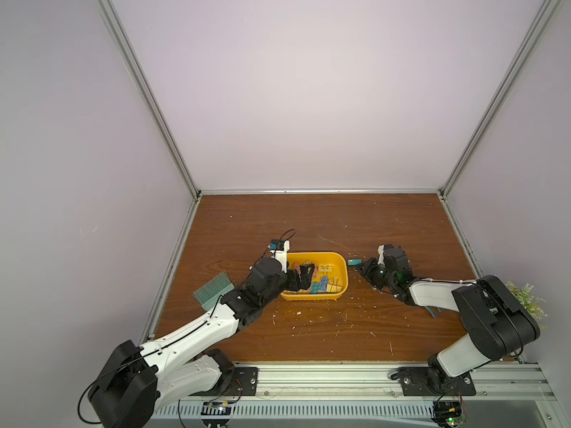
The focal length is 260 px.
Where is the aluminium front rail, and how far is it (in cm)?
(536, 383), 75.1 cm
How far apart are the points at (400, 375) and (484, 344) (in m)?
0.37
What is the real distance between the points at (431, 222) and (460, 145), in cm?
33.7
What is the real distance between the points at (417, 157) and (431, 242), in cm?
36.3
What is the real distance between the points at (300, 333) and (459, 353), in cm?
44.5
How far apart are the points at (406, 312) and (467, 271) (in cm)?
31.0
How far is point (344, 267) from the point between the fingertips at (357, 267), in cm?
6.5
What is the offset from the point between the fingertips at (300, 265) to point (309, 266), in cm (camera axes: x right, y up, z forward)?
2.6, 1.1, -6.2
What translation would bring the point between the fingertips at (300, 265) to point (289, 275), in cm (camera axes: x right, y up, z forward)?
-3.0, -0.9, -9.9
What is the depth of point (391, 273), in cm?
74.6
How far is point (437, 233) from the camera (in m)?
1.10
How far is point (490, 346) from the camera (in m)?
0.45
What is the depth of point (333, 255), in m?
0.94
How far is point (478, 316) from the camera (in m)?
0.46
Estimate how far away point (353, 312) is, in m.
0.88
